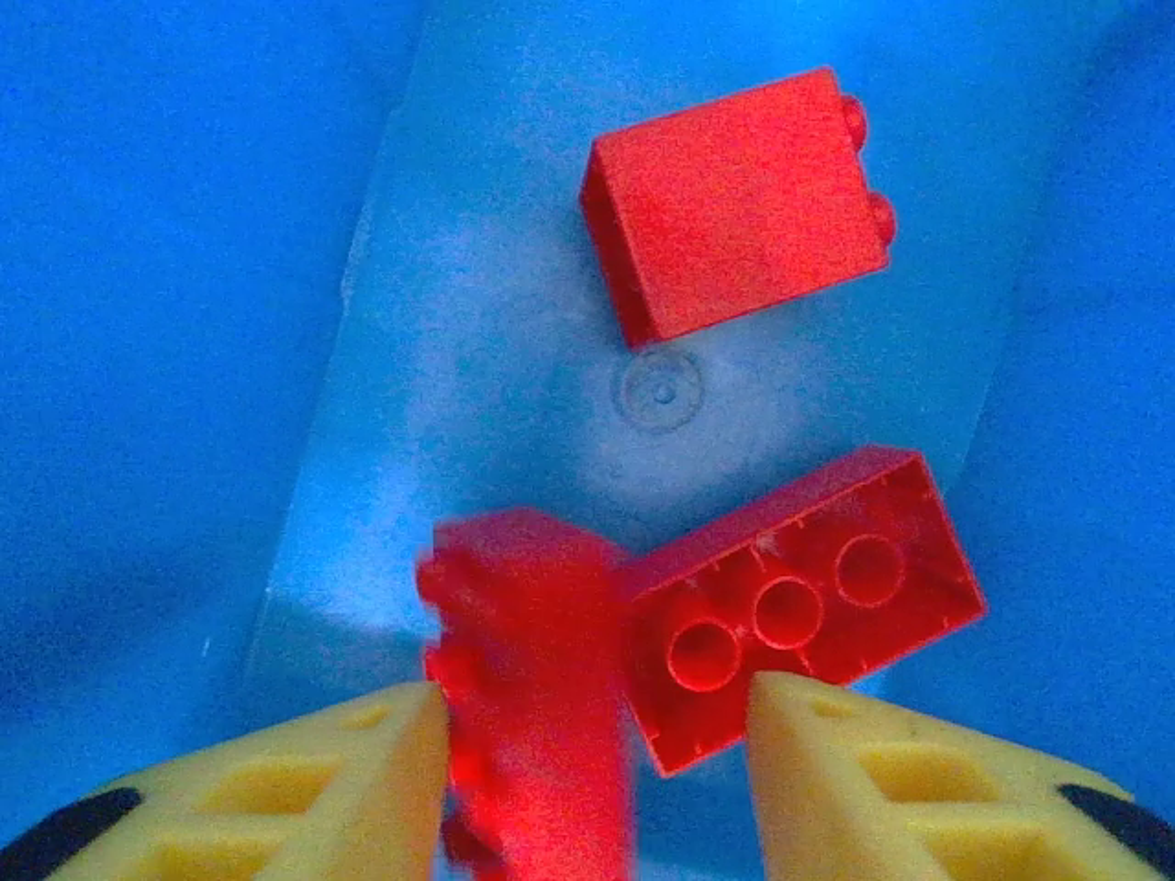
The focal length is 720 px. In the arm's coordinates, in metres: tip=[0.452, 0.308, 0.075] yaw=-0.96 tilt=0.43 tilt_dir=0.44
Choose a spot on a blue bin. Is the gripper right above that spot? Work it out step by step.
Blue bin: at (254, 390)
Going straight down, the gripper lands at: (578, 617)
Gap right in the image ≈ -0.051 m
Gap up in the image ≈ 0.044 m
Image right, in the arm's axes = (cos(yaw), sin(yaw)) = (cos(-0.96), sin(-0.96)) = (0.574, -0.819)
Image up, in the arm's axes = (-sin(yaw), cos(yaw)) = (0.819, 0.574)
Move = gap right · image right + gap up · image up = -0.051 · (0.574, -0.819) + 0.044 · (0.819, 0.574) = (0.007, 0.067) m
Goal = tip + move = (0.452, 0.308) + (0.007, 0.067) = (0.459, 0.375) m
Distance to move = √(0.007² + 0.067²) = 0.067 m
Lined up (within 0.02 m)? 0.067 ≥ 0.02, so no
